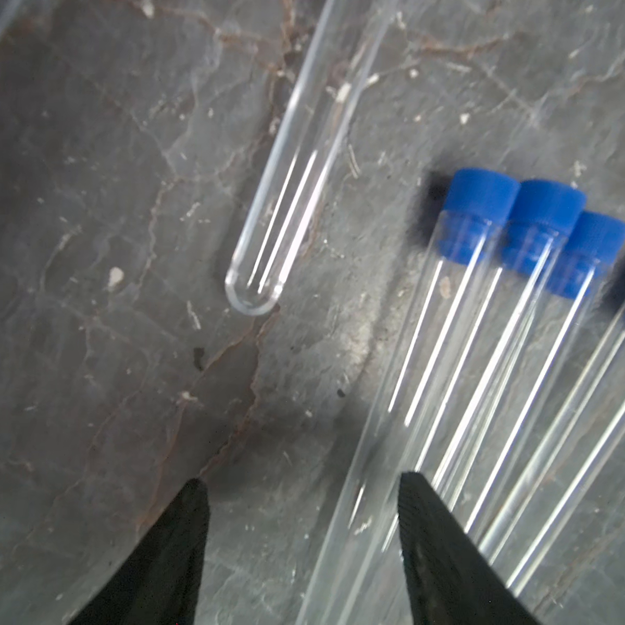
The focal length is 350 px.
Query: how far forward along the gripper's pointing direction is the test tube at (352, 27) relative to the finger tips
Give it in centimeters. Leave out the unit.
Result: 3.9
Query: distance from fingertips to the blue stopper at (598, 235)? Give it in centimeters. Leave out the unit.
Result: 10.0
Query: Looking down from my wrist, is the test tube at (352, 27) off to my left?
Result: No.
